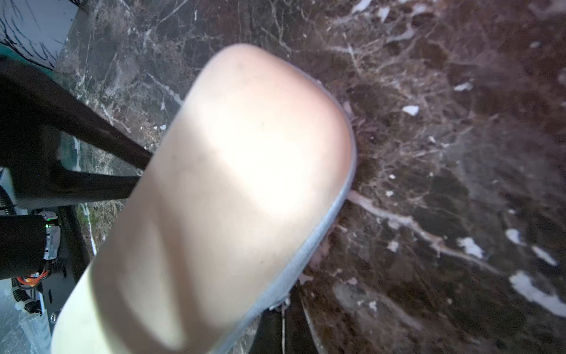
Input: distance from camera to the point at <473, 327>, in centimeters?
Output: The depth is 7.6 cm.
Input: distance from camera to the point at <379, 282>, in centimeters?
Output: The depth is 9.2 cm.
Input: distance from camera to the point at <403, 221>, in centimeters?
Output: The depth is 9.0 cm.
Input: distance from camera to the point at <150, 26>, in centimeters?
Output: The depth is 20.8 cm.
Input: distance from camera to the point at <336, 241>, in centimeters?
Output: The depth is 10.2 cm.
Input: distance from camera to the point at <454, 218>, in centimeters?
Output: The depth is 8.3 cm.
